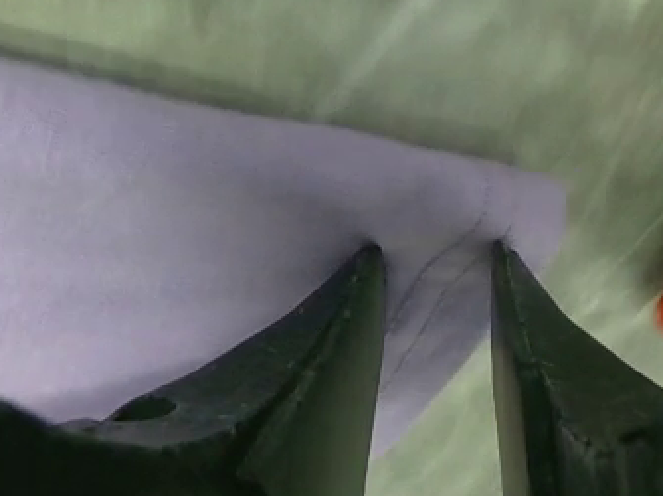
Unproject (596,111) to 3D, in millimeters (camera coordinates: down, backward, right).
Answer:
(-28, -154, 55)

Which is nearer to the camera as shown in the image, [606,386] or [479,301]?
[606,386]

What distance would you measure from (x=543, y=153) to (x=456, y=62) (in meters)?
0.033

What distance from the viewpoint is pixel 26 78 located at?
11.1 cm

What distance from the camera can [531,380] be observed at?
0.084 m

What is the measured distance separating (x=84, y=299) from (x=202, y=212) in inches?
0.92

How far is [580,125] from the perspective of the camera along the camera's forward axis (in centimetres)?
15.5

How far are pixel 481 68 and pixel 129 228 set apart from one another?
0.066 meters

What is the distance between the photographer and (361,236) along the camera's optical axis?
15.0cm

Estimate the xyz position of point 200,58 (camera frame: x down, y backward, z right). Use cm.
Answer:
(-2.9, -11.9, -1.9)

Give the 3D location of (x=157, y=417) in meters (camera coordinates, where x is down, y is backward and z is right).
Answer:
(0.015, -0.076, -0.015)

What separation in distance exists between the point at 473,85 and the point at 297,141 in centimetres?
3.4

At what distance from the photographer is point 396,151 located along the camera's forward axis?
5.54 inches

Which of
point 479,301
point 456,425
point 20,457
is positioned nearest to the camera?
point 20,457

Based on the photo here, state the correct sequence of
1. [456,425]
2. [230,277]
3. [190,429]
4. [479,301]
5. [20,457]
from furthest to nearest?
[456,425]
[479,301]
[230,277]
[190,429]
[20,457]

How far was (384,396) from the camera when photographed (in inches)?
7.12

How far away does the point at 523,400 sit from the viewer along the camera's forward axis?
8.0 centimetres

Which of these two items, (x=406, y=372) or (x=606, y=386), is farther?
(x=406, y=372)

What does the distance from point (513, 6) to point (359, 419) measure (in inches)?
2.94

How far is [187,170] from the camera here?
128mm

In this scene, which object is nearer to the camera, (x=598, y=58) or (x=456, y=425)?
(x=598, y=58)

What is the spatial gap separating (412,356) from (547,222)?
4.2cm

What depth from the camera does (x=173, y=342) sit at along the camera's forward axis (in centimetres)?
14.8
